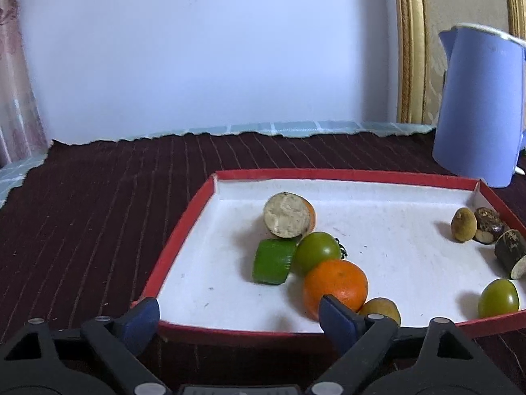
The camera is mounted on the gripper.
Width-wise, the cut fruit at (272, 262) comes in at 26mm.
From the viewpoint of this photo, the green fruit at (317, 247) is 215mm away.
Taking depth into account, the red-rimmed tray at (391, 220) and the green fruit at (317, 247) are 117mm apart.
